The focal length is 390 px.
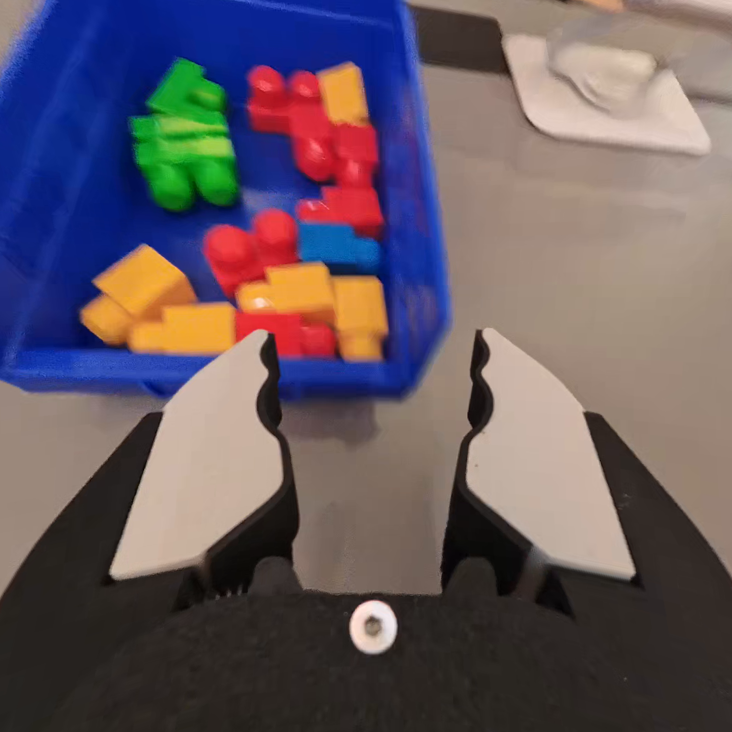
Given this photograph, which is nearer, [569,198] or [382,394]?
[382,394]

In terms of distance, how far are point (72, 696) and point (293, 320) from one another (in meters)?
0.200

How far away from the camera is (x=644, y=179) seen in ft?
1.267

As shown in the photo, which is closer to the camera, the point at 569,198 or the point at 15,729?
the point at 15,729

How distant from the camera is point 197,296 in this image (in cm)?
27.0

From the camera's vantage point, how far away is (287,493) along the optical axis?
0.237 feet

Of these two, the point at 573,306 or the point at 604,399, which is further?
the point at 573,306

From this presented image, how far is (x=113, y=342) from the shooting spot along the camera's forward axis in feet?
0.761

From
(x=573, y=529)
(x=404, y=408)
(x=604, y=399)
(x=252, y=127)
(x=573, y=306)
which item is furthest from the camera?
(x=252, y=127)

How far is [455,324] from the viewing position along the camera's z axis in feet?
0.955

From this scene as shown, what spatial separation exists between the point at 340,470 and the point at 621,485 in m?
0.185

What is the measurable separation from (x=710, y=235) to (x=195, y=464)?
1.625ft

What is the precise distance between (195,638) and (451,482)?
0.214 metres

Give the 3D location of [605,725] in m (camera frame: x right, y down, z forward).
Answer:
(0.026, 0.038, 0.041)

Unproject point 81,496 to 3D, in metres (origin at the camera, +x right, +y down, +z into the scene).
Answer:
(-0.052, 0.024, 0.072)

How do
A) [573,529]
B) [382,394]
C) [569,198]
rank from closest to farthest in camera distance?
[573,529] → [382,394] → [569,198]

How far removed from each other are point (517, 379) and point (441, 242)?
0.109m

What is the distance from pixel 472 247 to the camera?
323 millimetres

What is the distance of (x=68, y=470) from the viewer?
222mm

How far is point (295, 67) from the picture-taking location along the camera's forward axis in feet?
1.052

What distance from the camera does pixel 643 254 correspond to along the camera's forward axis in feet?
1.133

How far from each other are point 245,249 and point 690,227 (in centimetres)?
42.0

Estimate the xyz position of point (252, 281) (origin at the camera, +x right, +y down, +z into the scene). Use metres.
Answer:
(-0.076, -0.057, 0.260)
